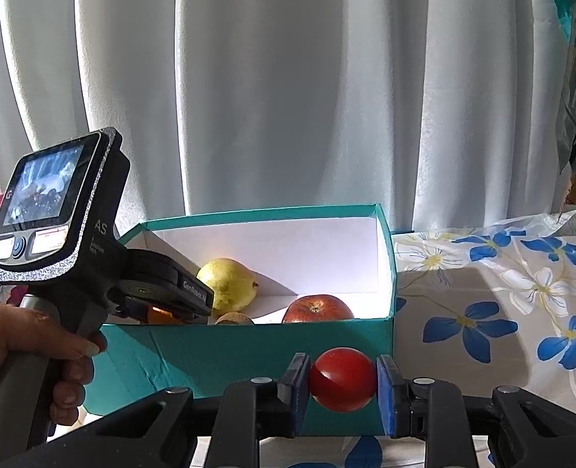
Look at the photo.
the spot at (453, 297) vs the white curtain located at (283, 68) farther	the white curtain located at (283, 68)
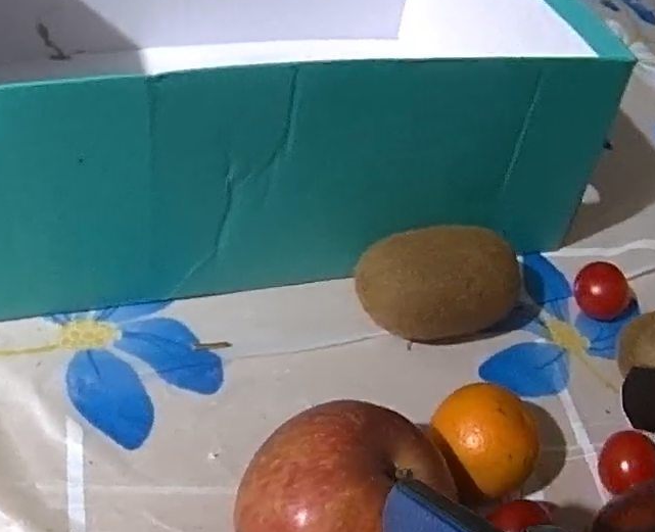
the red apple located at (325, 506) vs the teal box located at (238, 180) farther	the teal box
